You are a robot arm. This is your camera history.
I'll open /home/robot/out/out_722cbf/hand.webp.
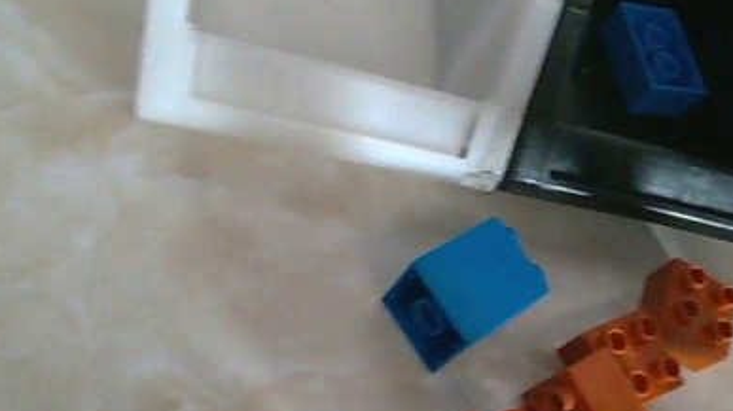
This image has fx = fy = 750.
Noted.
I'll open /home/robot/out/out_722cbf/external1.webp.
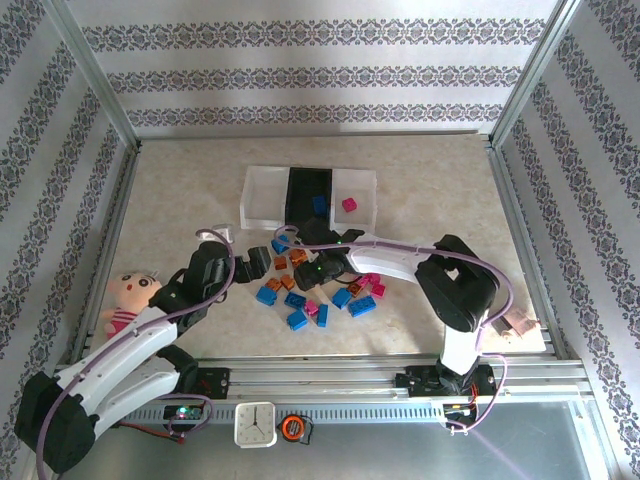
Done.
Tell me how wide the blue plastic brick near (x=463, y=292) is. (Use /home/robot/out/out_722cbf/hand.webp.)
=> 1.3 inches
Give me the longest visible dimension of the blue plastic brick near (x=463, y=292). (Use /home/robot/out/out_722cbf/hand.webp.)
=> 1.9 inches
